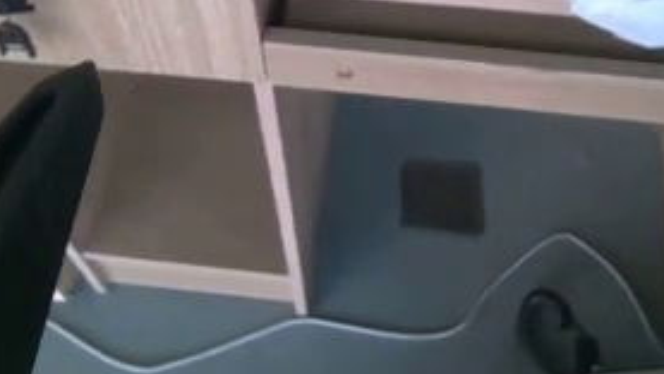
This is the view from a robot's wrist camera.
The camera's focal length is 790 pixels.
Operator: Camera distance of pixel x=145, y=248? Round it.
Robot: About 98 cm.
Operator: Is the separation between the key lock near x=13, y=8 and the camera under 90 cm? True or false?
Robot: True.
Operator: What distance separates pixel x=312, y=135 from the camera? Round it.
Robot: About 89 cm.
